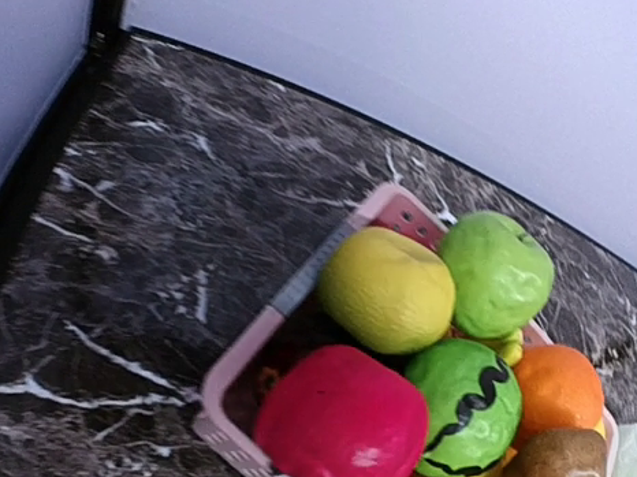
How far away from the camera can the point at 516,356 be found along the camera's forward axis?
0.273 meters

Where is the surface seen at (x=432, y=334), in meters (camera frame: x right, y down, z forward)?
(0.059, 0.048, 0.233)

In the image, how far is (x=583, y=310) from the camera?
52.1cm

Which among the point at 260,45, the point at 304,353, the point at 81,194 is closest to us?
the point at 304,353

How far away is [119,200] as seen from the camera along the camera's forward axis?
316 millimetres

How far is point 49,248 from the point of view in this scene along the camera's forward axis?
27.6 centimetres

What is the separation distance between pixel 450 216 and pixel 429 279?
259mm

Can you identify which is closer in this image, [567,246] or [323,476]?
[323,476]

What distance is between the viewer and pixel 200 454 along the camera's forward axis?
25.7cm

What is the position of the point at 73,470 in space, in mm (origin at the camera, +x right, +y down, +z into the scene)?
(-138, 132, 218)

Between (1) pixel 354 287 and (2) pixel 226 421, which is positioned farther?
(1) pixel 354 287

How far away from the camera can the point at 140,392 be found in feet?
0.851

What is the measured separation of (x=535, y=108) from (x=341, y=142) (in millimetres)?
234

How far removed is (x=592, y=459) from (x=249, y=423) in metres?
0.181

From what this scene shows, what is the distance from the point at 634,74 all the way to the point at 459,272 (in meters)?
0.375

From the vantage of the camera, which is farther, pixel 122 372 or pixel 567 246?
pixel 567 246

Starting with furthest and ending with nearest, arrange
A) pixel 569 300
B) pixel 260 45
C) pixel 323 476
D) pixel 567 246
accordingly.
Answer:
1. pixel 567 246
2. pixel 569 300
3. pixel 260 45
4. pixel 323 476

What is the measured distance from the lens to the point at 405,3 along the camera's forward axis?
40.5 cm

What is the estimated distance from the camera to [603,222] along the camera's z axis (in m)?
0.621

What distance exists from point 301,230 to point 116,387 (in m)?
0.189

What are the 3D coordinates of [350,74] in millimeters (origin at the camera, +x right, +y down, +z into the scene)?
(36, -174, 480)

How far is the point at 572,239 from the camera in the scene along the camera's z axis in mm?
587

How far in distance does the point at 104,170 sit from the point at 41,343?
14.0cm
